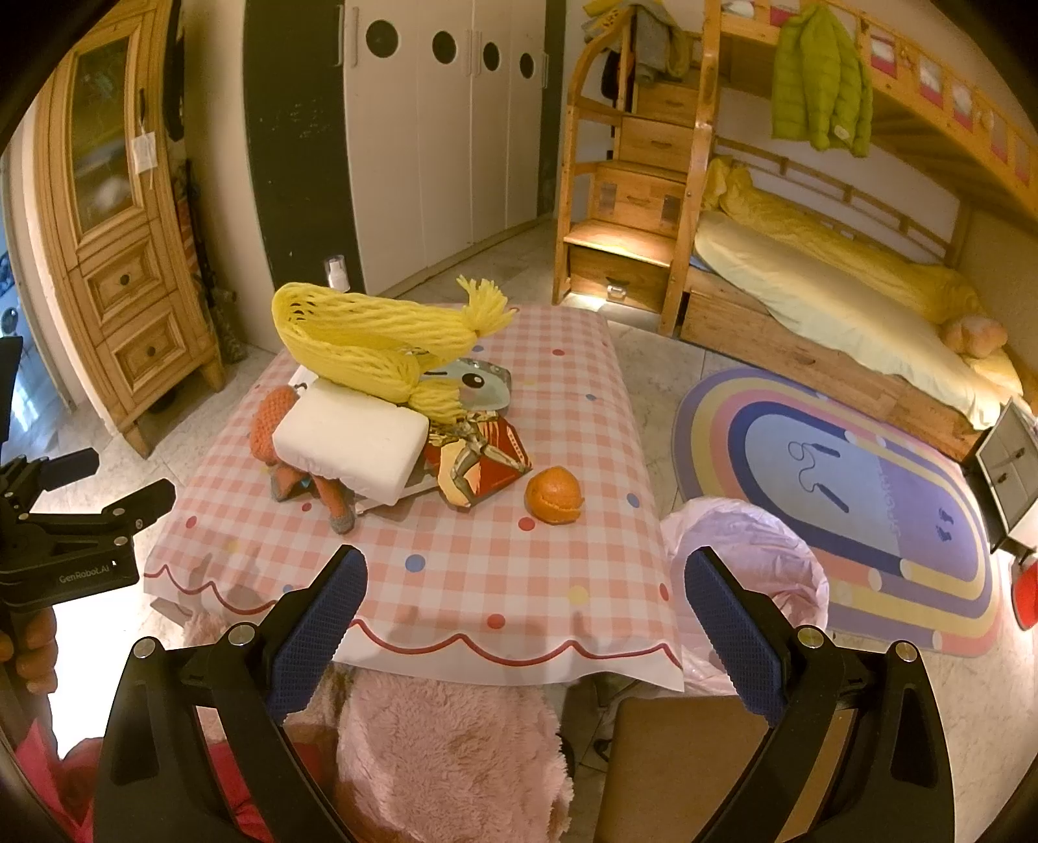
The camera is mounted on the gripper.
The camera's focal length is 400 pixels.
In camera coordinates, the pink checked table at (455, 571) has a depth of 0.27 m.
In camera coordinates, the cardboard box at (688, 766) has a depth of 0.25 m.
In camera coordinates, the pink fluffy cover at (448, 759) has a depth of 0.19 m.
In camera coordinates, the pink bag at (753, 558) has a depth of 0.52 m.
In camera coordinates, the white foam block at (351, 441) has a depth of 0.26 m.
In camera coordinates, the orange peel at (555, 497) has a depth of 0.29 m.
